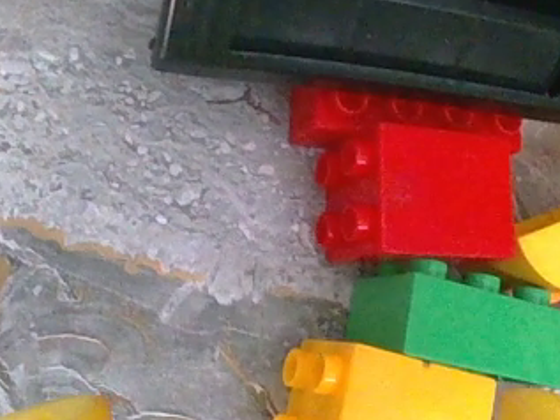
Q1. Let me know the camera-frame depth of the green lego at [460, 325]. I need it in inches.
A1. About 6.5 in from the camera.

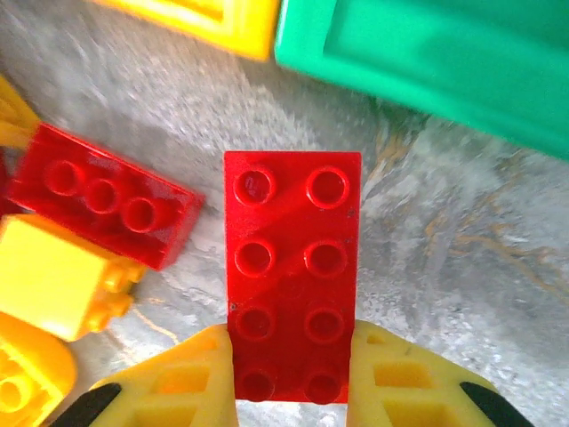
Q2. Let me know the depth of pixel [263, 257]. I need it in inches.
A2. About 3.2 in from the camera.

